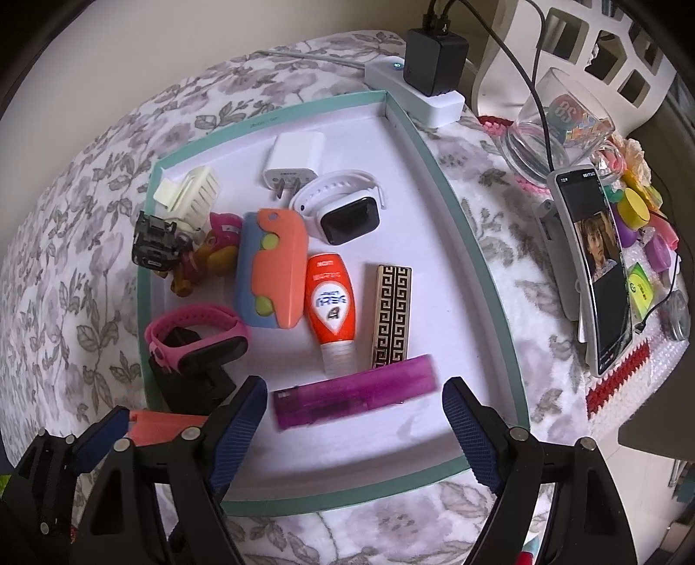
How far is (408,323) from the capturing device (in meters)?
0.152

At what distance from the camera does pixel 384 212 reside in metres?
0.186

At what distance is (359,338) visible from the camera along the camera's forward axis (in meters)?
0.166

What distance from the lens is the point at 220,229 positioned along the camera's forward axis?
14.6 cm

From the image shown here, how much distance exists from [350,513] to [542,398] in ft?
0.528

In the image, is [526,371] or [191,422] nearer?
[191,422]

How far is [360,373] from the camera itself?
11.5 centimetres

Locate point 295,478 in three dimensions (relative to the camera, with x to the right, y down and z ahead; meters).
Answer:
(-0.038, 0.114, 0.147)

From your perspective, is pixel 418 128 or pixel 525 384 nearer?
pixel 525 384

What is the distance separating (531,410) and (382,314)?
135 millimetres

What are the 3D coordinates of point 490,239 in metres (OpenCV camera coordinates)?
(0.106, -0.051, 0.181)

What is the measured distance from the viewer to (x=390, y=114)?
0.201 m

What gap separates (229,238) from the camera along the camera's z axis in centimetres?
14.8

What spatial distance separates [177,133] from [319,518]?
0.420 metres

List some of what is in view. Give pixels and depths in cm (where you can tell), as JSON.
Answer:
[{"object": "gold-and-black fret-patterned rectangular case", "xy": [391, 317], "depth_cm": 15.3}, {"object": "white smartwatch", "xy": [342, 213], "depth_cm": 15.4}, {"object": "translucent purple plastic lighter", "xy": [354, 393], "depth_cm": 10.9}, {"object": "clear cap", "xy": [339, 358]}]

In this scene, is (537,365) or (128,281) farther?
(128,281)

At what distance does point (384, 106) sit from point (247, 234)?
0.598ft

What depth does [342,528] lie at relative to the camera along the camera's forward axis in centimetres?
13.8
